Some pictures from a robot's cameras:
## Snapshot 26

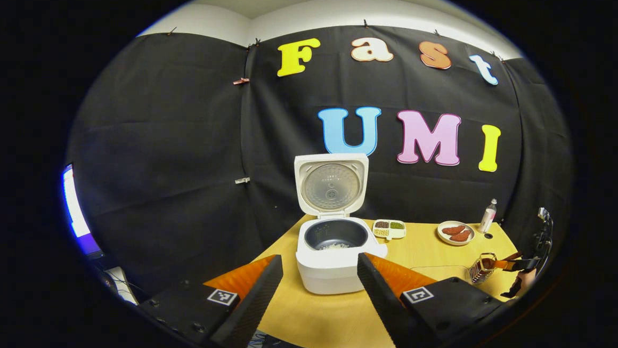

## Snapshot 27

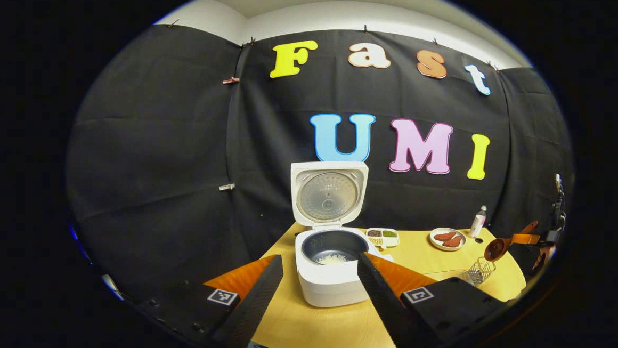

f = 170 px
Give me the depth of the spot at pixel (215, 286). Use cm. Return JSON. {"result_cm": 7.4}
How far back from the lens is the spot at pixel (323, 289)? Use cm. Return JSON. {"result_cm": 27.8}
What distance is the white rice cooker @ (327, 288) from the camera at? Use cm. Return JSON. {"result_cm": 27.5}
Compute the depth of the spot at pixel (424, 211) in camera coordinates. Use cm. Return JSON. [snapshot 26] {"result_cm": 75.0}
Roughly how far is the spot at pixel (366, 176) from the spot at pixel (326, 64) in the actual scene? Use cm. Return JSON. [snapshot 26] {"result_cm": 75.5}
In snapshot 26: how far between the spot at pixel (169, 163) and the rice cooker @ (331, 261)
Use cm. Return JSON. {"result_cm": 80.8}
